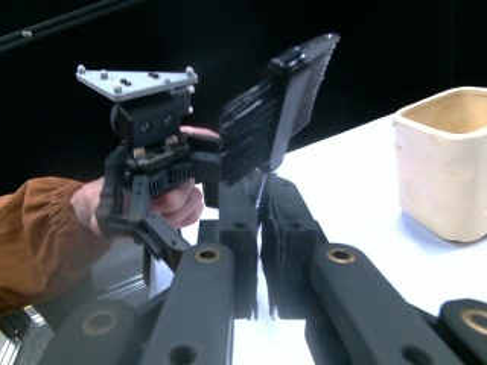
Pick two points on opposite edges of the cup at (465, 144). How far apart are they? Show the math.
Physical size ≈ 13.6 cm
Opposite edges: (449, 238), (475, 87)
Size in pixels = sqrt((475 - 449)^2 + (238 - 87)^2) = 153 px
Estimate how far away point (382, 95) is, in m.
0.899
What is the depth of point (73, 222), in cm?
29.0
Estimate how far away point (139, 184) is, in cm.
22.5
